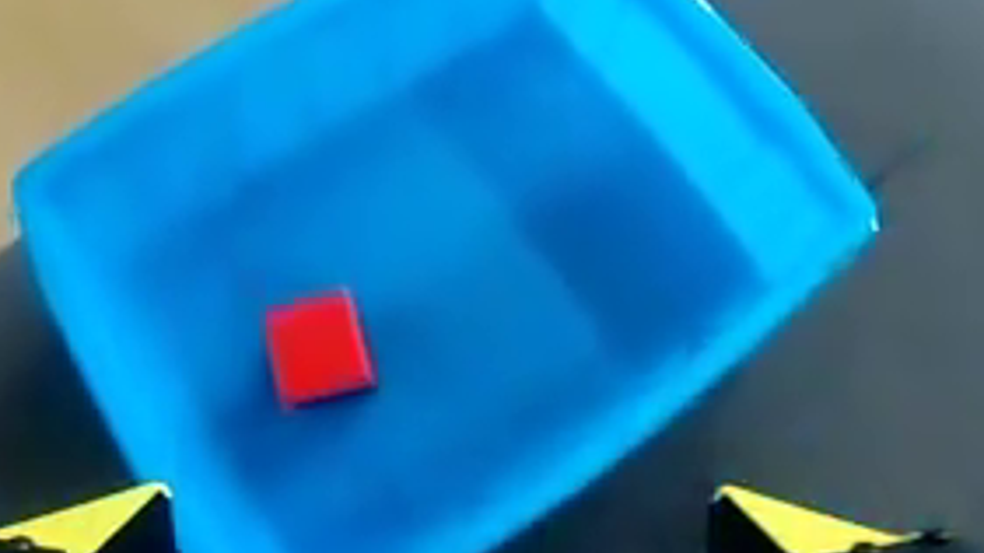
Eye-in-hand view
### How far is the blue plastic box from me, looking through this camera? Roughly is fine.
27 cm

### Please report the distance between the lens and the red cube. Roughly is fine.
22 cm

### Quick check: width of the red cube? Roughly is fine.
3 cm

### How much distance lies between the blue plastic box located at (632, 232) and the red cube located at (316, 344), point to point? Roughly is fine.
13 cm

